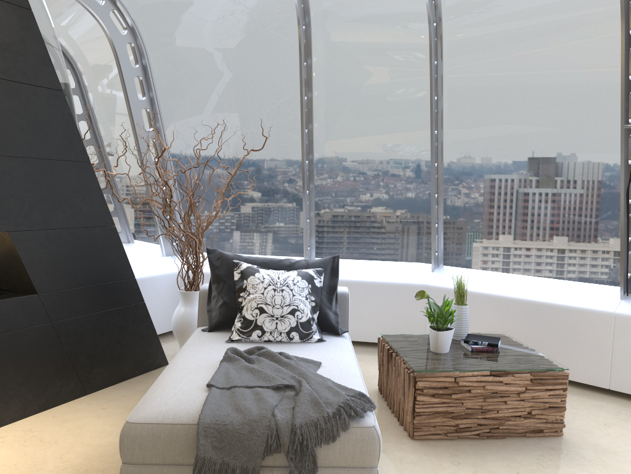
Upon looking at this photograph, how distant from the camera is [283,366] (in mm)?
2962

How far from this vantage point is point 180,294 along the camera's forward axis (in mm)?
4648

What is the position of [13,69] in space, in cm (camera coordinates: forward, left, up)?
(317, 175, 97)

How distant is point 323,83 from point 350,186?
1.01 meters

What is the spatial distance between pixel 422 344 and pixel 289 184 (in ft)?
7.62

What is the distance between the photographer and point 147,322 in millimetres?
4233

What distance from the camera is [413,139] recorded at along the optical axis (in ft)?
16.6

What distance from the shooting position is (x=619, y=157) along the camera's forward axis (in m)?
4.11

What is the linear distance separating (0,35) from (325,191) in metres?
3.05

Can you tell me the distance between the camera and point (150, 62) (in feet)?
17.1

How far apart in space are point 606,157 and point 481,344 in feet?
5.95

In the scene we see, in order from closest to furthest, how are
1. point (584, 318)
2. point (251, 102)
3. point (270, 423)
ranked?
point (270, 423)
point (584, 318)
point (251, 102)

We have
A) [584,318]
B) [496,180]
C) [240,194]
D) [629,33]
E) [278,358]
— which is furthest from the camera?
[240,194]

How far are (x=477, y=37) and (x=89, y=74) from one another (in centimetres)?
330

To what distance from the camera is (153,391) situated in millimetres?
2729

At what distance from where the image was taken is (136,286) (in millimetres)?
4109

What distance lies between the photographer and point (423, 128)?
5.02 meters

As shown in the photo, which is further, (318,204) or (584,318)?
(318,204)

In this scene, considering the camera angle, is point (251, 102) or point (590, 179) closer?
point (590, 179)

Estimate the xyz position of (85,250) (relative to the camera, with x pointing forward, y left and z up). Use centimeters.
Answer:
(368, 155, -9)

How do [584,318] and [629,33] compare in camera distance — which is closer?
[629,33]

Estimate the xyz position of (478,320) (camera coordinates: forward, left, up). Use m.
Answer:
(4.67, -1.39, -0.71)

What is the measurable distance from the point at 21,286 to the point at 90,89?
80.7 inches
